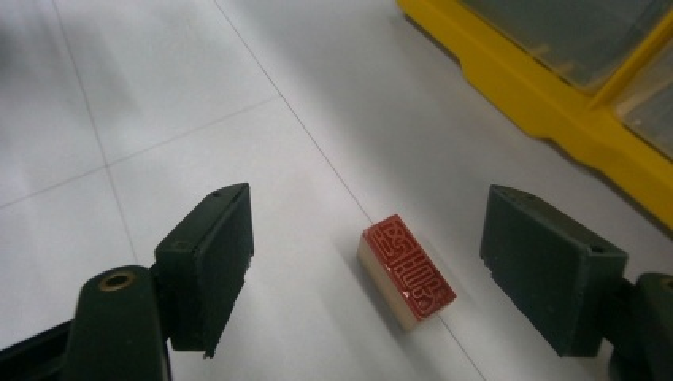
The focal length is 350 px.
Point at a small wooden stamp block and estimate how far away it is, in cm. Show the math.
Pixel: (408, 270)
Opposite edges: (372, 227), (431, 313)
Span in the image = √((431 - 372)² + (313 - 227)²) = 104 px
Actual span ≈ 3.4 cm
Distance from the camera = focal length · actual span / span in the image = 350 · 3.4 / 104 = 11.4 cm
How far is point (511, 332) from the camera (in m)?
0.128
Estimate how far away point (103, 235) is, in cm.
14.6
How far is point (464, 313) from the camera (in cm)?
13.2
